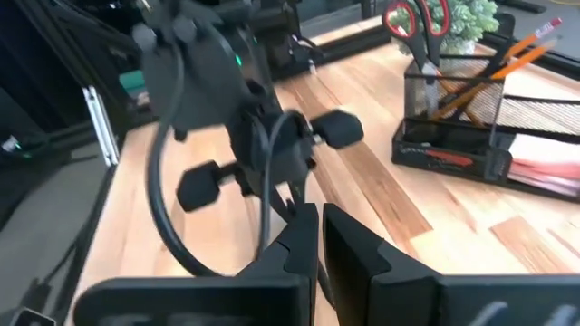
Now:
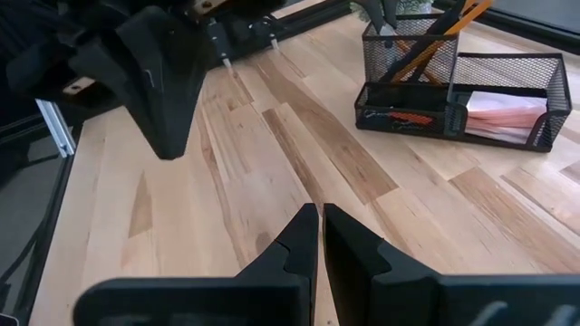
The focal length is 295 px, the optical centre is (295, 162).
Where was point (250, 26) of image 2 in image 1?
[290, 52]
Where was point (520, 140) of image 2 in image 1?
[569, 192]
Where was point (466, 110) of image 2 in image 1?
[509, 156]
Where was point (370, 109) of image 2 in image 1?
[407, 144]
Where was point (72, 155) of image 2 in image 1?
[115, 164]
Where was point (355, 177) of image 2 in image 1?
[388, 214]
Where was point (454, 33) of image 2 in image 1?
[501, 76]
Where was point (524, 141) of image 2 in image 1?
[573, 193]
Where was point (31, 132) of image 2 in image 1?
[81, 138]
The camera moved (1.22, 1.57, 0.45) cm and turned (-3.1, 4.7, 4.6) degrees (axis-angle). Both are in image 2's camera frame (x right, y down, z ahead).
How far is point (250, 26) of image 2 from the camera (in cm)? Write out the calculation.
Same point in image 1: (290, 52)
Lens distortion: small
Without the rotation = (290, 52) rotated by (3.1, -4.7, -4.6) degrees = (256, 34)
Disparity in y = 34 − 26 = 8 px, too small to triangulate
Depth ≈ 60.3 cm
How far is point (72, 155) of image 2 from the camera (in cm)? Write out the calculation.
Same point in image 1: (115, 164)
Lens distortion: small
Without the rotation = (115, 164) rotated by (3.1, -4.7, -4.6) degrees = (80, 164)
Disparity in y = 164 − 155 = 9 px, too small to triangulate
Depth ≈ 49.7 cm
